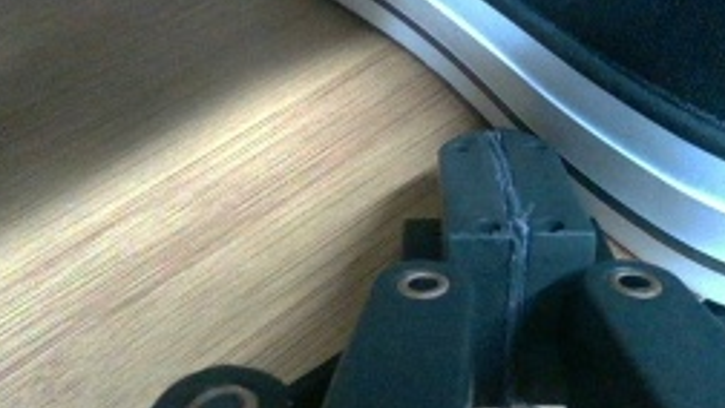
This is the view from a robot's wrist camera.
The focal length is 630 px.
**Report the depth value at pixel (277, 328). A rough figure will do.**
11 centimeters.

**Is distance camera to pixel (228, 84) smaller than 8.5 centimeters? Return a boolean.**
False

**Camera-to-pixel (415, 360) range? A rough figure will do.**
6 centimeters.

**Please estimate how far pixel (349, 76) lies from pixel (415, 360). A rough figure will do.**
8 centimeters.

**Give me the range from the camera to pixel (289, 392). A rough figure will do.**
7 centimeters.

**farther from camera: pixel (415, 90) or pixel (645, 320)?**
Pixel (415, 90).

